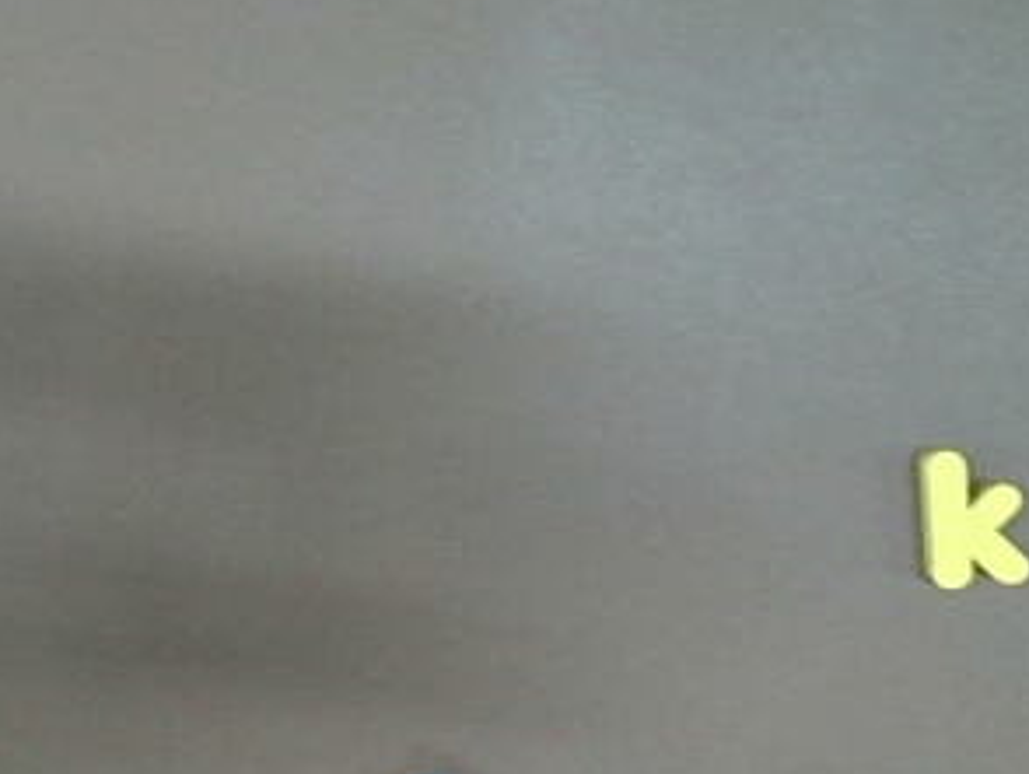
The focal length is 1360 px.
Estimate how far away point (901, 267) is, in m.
0.315
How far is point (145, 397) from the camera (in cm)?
33.9
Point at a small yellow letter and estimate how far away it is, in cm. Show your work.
Position in the image: (964, 527)
Edges: (921, 522), (1015, 513)
Size in the image = √((1015 - 921)² + (522 - 513)²) = 94 px
Actual size ≈ 2.2 cm
Depth = focal length × actual size / size in the image = 1360 × 2.2 / 94 = 31.8 cm
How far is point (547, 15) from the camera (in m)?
0.314
